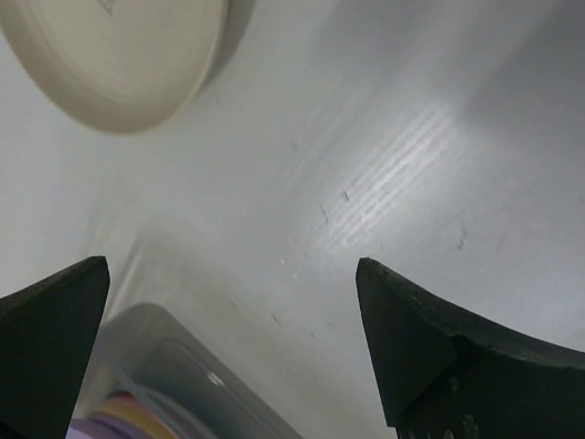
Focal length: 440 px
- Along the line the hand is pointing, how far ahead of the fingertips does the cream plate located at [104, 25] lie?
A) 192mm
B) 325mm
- A
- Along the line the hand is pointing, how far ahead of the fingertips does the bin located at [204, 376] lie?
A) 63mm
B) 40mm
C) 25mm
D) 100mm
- A
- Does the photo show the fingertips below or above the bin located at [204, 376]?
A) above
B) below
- A
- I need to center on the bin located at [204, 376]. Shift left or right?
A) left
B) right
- A
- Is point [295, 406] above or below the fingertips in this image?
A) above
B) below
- B
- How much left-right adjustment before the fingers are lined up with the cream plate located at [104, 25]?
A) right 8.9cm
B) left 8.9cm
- B
